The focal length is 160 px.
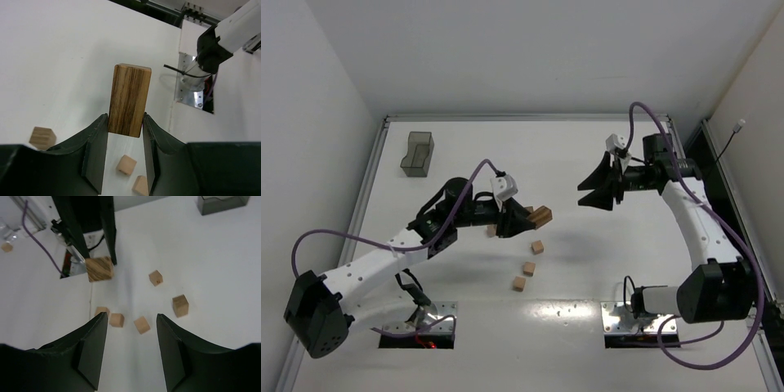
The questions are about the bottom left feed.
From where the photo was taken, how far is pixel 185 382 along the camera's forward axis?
0.08 metres

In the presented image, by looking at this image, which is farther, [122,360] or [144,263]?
[144,263]

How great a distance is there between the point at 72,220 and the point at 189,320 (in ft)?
1.12

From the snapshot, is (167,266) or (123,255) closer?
(167,266)

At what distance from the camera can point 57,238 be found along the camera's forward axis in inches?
20.22

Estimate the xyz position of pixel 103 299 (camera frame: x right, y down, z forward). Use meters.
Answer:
(-0.095, 0.011, 0.503)

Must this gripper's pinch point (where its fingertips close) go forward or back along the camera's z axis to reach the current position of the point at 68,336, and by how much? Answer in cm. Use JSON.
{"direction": "back", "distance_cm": 5.6}

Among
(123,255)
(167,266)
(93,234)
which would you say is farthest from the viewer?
(93,234)

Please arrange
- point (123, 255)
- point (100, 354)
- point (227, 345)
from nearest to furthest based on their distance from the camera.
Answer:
point (100, 354)
point (227, 345)
point (123, 255)

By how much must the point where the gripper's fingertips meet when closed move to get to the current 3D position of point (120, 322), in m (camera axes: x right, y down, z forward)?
(-0.031, 0.050, 0.278)

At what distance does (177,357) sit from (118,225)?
2.259 feet

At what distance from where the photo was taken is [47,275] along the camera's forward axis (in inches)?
24.26

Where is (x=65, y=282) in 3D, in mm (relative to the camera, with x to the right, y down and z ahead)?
(-246, -49, 574)

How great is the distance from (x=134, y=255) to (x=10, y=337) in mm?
485

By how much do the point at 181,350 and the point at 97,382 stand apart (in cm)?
7.6

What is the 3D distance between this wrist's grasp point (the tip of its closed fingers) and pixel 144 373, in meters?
0.27

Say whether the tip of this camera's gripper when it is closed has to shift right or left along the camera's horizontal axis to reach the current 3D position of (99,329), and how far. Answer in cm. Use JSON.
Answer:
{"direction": "left", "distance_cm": 2.4}

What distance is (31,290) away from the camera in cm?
59.7

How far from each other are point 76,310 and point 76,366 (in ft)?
1.48

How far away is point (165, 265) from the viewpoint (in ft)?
1.69

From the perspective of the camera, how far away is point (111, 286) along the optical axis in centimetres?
52.1

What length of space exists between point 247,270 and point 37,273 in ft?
2.39

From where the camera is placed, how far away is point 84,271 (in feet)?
1.89

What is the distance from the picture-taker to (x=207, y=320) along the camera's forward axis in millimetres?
398

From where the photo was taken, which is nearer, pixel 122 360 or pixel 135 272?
pixel 122 360

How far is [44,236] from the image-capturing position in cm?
76.5

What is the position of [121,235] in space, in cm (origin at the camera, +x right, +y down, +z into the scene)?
(-4.7, -24.2, 64.0)
